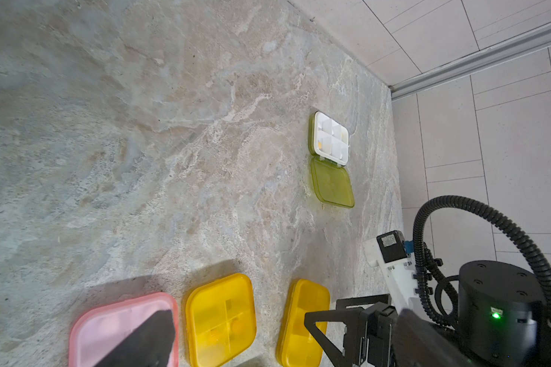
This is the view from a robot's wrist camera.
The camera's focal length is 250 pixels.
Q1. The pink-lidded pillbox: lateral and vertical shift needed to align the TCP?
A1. For a straight-on approach to the pink-lidded pillbox, shift the end effector 12.9cm left and 8.4cm down.

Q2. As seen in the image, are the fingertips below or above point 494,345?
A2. In the image, the fingertips are above point 494,345.

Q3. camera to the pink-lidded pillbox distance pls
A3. The photo places the pink-lidded pillbox at a depth of 18.0cm.

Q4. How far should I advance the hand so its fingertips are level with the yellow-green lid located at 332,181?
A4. In the pointing direction, the distance still to close between the jaws and the yellow-green lid located at 332,181 is 30.0cm.

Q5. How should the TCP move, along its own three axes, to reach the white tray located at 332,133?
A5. Measured from the fingertips in the gripper's frame, the white tray located at 332,133 lies 8.2cm right, 4.0cm down and 33.9cm forward.

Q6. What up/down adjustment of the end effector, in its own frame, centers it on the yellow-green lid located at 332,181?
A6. The gripper's vertical error to the yellow-green lid located at 332,181, expressed in its own frame, is 10.4cm down.

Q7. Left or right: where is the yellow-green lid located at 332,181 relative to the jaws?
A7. To grasp the yellow-green lid located at 332,181, the jaws have to slide right.

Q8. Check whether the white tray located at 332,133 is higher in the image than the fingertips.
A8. Yes.

